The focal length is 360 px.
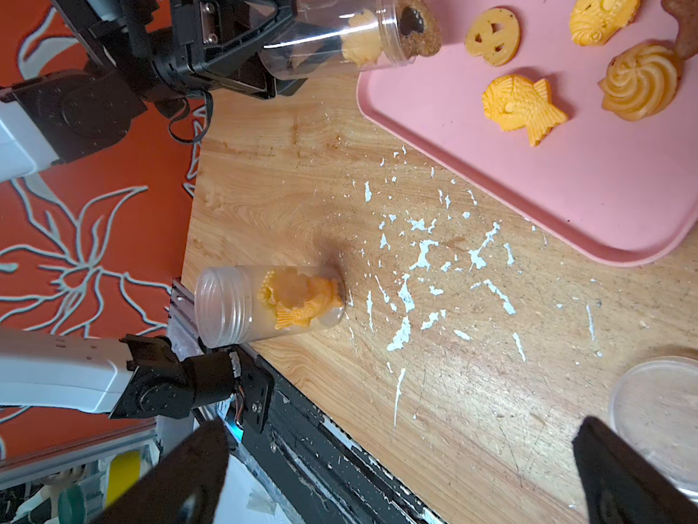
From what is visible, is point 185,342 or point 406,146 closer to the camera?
point 406,146

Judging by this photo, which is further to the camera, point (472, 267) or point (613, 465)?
point (472, 267)

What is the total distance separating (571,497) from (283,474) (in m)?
0.344

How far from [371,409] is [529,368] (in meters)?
0.169

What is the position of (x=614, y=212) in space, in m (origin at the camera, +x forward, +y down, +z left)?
(0.198, -0.028, -0.163)

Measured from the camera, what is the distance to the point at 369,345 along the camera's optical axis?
1.197ft

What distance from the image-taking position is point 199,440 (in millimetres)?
94

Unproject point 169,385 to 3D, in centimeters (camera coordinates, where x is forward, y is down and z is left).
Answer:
(49.4, 13.9, 21.3)

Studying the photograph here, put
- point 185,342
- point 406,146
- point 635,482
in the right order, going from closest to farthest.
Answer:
point 635,482 → point 406,146 → point 185,342

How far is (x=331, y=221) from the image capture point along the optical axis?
0.417 meters

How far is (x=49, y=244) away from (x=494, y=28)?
743 mm

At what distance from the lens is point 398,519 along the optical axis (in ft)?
1.097

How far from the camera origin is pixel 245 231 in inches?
22.51

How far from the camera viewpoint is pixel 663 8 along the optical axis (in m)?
0.166

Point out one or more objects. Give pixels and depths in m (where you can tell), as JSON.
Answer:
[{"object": "tan round cookie", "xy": [419, 27], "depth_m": 0.271}, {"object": "clear lid", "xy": [684, 431]}, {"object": "jar", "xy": [322, 18], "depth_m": 0.280}, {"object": "pink tray", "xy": [622, 169], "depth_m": 0.195}]

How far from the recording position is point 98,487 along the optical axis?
909 mm

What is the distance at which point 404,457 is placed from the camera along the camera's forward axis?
0.327 m

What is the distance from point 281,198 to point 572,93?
37.0 centimetres
